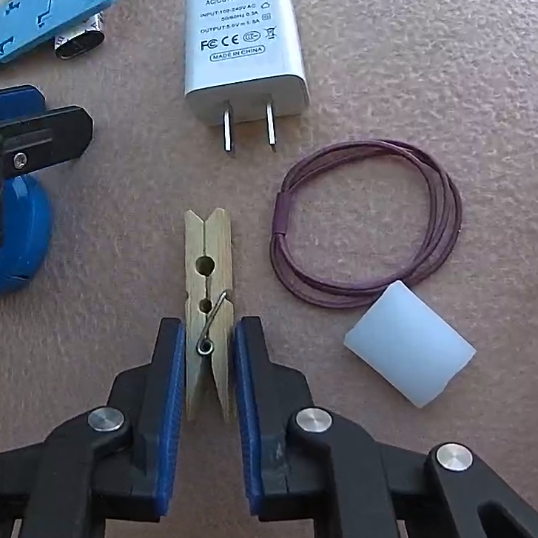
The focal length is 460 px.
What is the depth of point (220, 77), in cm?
12.6
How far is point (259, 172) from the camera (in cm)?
14.0
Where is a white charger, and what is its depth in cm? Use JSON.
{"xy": [245, 69], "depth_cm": 12.5}
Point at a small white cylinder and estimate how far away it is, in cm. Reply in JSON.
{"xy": [401, 336], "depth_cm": 10.4}
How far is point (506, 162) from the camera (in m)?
0.116
